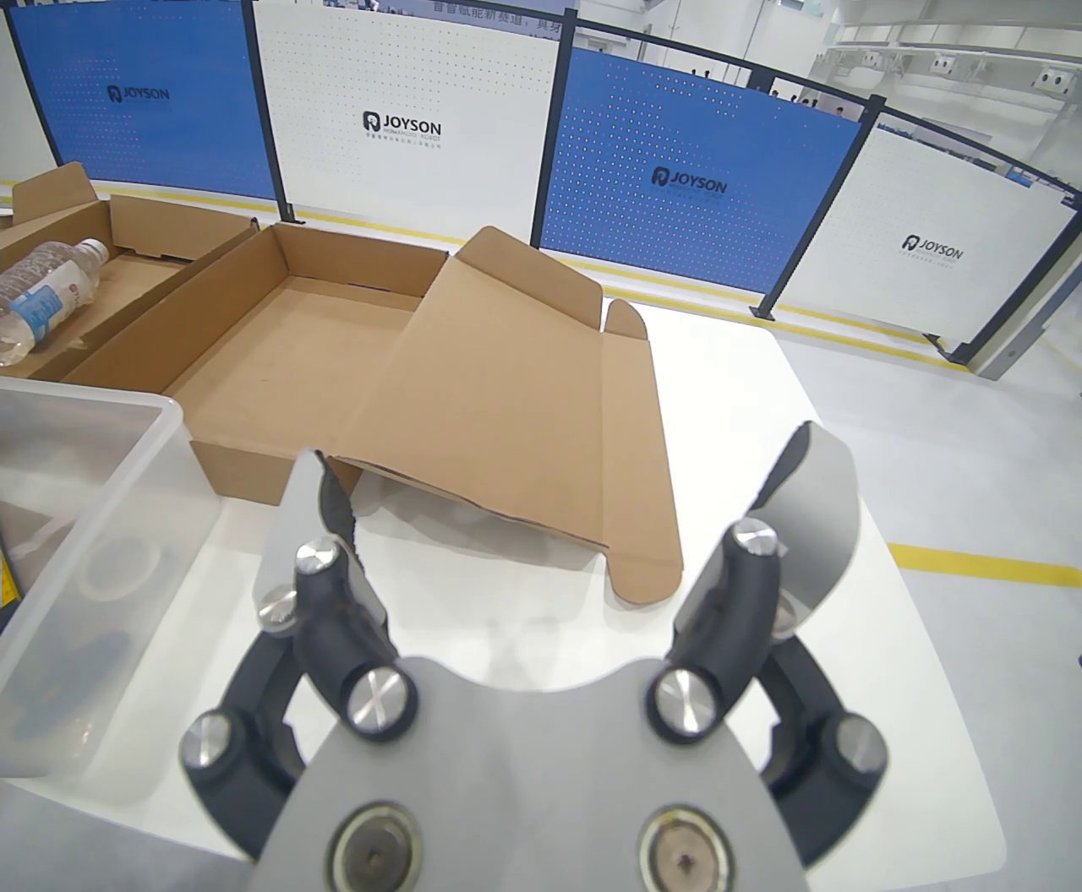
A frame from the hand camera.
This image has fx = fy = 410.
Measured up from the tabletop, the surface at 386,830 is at 22 centimeters.
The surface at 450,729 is 22 centimeters above the tabletop.
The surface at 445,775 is 22 centimeters above the tabletop.
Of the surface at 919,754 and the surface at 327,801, the surface at 327,801 is higher.
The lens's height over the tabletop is 29 centimeters.
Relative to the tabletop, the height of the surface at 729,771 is 22 centimeters.
